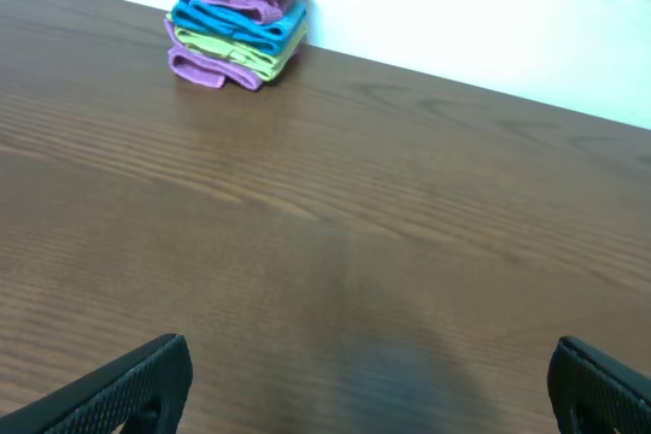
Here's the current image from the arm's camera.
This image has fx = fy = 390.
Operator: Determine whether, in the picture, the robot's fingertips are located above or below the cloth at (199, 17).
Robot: below
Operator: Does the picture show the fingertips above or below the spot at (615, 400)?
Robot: above
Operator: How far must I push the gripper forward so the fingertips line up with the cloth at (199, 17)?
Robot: ~380 mm
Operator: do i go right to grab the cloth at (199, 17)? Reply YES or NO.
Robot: NO
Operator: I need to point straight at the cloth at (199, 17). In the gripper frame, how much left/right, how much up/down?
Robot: left 173 mm, up 82 mm
